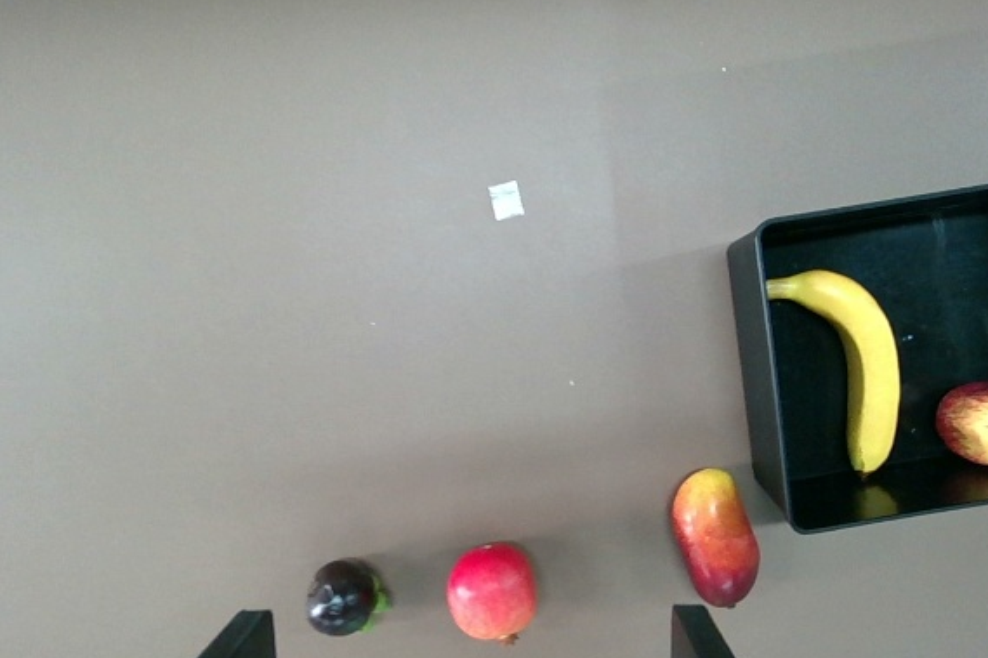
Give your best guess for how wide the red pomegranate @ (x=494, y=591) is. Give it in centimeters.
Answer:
approximately 7.6 cm
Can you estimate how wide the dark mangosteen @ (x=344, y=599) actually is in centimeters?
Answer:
approximately 7.0 cm
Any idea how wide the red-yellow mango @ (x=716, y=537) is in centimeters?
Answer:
approximately 6.3 cm
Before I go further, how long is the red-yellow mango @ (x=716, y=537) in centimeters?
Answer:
approximately 11.2 cm
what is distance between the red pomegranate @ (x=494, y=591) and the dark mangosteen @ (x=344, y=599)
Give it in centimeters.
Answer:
approximately 12.6 cm
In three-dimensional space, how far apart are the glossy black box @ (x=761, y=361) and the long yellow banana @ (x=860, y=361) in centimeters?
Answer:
approximately 10.4 cm
